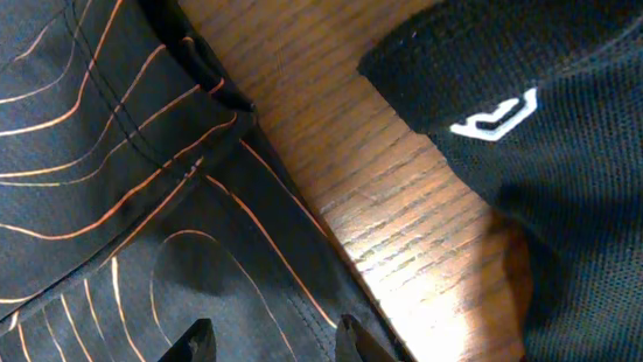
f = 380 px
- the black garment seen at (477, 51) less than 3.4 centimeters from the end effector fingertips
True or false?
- False.
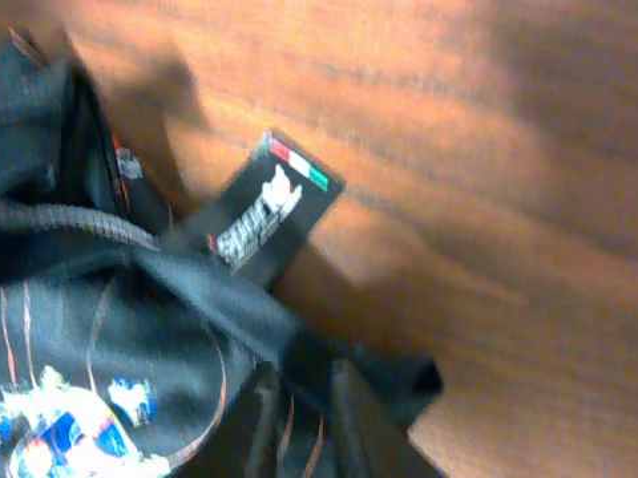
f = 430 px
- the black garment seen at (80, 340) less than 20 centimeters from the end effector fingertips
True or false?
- True.
